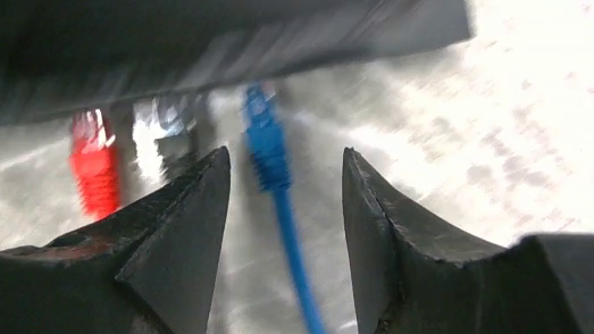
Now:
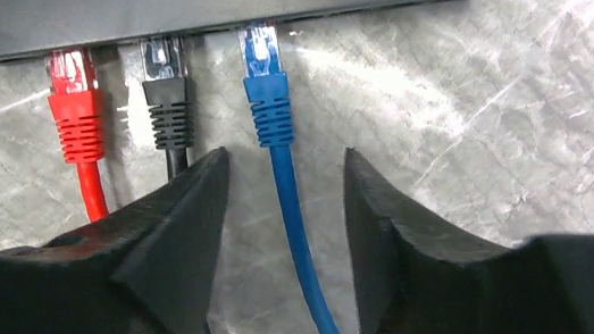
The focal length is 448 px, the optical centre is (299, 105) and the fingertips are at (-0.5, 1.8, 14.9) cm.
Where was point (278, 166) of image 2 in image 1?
[278, 208]
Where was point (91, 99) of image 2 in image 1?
[107, 157]
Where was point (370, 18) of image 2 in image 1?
[344, 81]
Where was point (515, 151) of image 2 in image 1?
[481, 203]
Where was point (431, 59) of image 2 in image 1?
[398, 119]
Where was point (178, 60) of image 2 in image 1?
[186, 116]
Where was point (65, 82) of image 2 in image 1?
[85, 140]
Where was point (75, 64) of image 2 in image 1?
[95, 122]
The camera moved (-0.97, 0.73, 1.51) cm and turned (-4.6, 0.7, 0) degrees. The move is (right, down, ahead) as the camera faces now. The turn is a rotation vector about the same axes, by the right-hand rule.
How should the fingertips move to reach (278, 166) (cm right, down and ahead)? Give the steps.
Match in image 1: (278, 208)
Lens distortion: small
Without the rotation = (278, 208) rotated by (4.6, -0.7, 0) degrees = (273, 171)
Disparity in x = 273 - 278 = -5 px, too small to triangulate
Depth ≈ 14.3 cm
Right of the camera = (x - centre x) * depth / focal length = (278 - 299) * 14.3 / 448 = -0.7 cm
Down from the camera = (y - centre y) * depth / focal length = (166 - 105) * 14.3 / 448 = 1.9 cm
From the fingertips = (right, down, depth) - fingertips = (-0.7, 1.9, 14.3) - (-0.5, 1.8, 14.9) = (-0.2, 0.1, -0.6) cm
Is that point where the fingertips would close? yes
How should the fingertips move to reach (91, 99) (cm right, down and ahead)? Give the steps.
Match in image 1: (107, 157)
Lens distortion: small
Without the rotation = (107, 157) rotated by (4.6, -0.7, 0) degrees = (102, 121)
Disparity in y = 121 - 99 = 22 px
Pixels from centre = 121 - 105 = 16 px
Depth = (focal length * move down - pixels from centre * move ahead) / disparity = (448 * 0.73 - 16 * 1.51) / 22 = (327.04 - 24.16) / 22 = 302.88 / 22 = 13.8 cm
Right of the camera = (x - centre x) * depth / focal length = (91 - 299) * 13.8 / 448 = -6.4 cm
Down from the camera = (y - centre y) * depth / focal length = (99 - 105) * 13.8 / 448 = -0.2 cm
From the fingertips = (right, down, depth) - fingertips = (-6.4, -0.2, 13.8) - (-0.5, 1.8, 14.9) = (-5.9, -2.0, -1.1) cm
Is that point where the fingertips would close? no
